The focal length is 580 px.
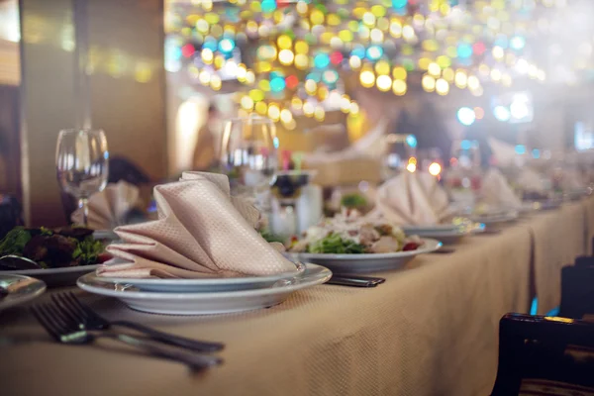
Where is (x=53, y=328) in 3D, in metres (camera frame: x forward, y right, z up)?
(0.57, -0.24, -0.13)

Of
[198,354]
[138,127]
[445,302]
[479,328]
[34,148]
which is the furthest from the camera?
[138,127]

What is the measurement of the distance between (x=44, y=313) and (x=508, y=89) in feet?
46.9

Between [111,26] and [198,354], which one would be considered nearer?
[198,354]

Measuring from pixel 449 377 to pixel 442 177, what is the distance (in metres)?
2.39

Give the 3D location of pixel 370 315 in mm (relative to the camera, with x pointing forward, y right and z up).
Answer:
(776, 98, -156)

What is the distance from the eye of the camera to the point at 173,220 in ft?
2.27

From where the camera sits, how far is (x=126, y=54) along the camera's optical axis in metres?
4.18

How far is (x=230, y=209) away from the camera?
28.2 inches

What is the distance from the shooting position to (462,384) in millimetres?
1126

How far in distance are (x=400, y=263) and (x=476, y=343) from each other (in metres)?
0.34

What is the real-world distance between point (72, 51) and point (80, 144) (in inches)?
118

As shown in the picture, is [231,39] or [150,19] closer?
[150,19]

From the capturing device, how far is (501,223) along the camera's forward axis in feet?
6.49

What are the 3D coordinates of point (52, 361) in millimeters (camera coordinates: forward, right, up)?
(503, -211, -141)

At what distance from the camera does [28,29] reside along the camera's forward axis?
11.8ft

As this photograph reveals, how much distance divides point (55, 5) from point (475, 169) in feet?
9.21

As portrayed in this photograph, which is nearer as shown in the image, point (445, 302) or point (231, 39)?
point (445, 302)

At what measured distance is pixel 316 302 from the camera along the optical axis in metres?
0.75

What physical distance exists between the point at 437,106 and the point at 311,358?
13.9 m

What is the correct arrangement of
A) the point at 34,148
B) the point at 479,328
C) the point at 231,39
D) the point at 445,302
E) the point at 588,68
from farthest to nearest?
the point at 588,68 > the point at 231,39 > the point at 34,148 > the point at 479,328 > the point at 445,302

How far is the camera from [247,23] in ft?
30.8
